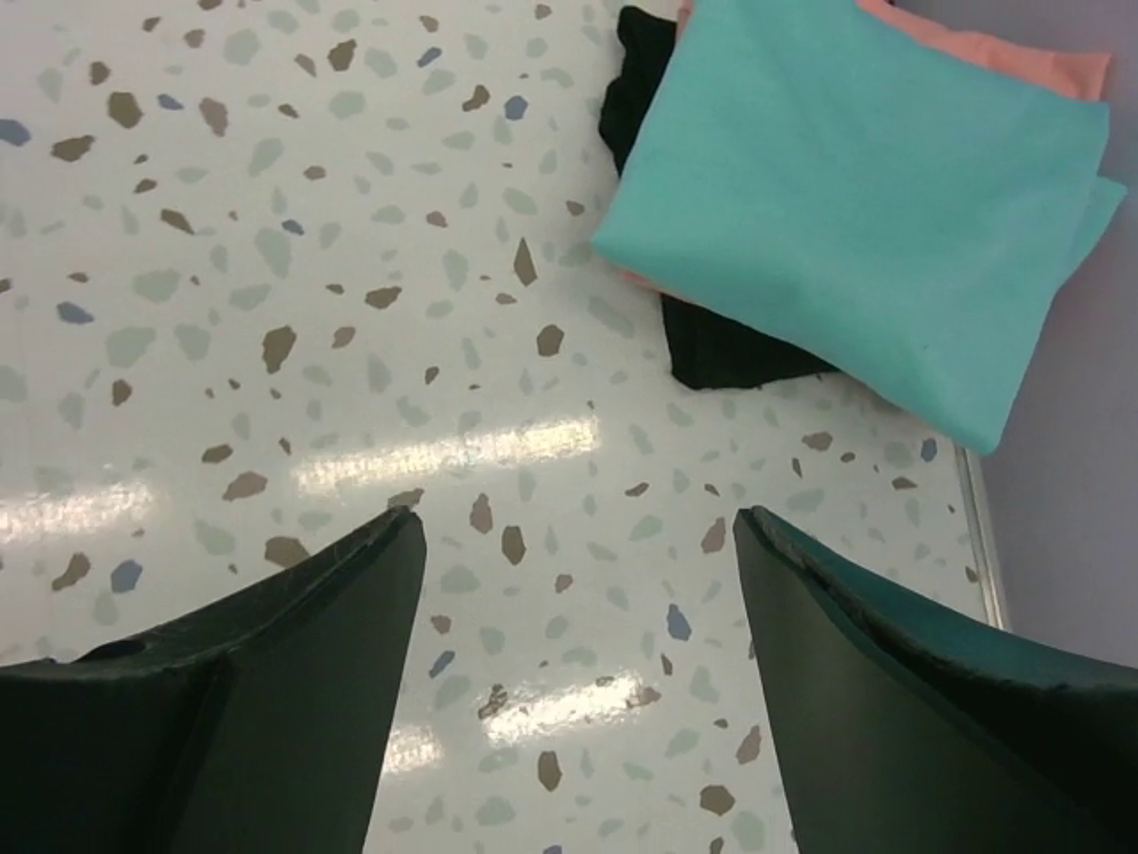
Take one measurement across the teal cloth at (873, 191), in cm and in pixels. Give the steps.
Actual span ≈ 23.4 cm
Edges: (664, 83), (1059, 287)
Span in pixels = √((1059 − 664)² + (287 − 83)²) = 445 px
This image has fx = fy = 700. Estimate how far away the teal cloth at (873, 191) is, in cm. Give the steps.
Depth = focal length × actual span / span in pixels = 700 × 23.4 / 445 = 36.8 cm
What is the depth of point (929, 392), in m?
0.35
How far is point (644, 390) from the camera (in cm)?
40.0
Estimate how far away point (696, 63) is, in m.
0.34
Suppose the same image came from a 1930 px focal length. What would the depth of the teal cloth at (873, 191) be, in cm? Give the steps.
Depth = focal length × actual span / span in pixels = 1930 × 23.4 / 445 = 101.5 cm
